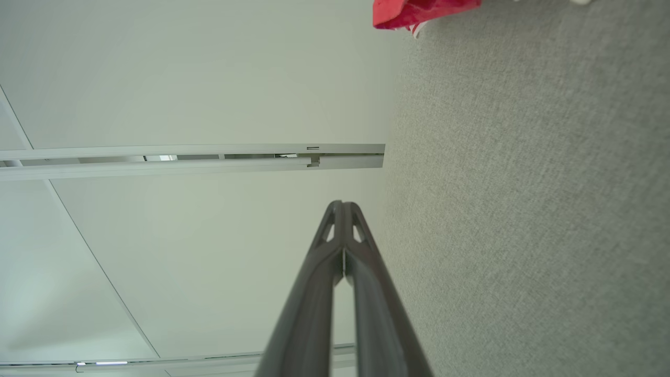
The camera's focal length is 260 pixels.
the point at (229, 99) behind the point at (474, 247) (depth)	16.5 in
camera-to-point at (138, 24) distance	20.2 in
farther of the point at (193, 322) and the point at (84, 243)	The point at (193, 322)
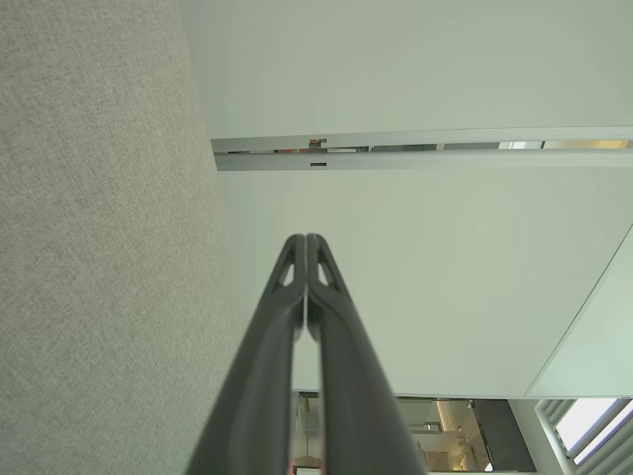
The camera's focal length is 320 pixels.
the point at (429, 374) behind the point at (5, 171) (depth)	38.8 in
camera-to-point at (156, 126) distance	9.8 in
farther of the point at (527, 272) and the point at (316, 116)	The point at (527, 272)
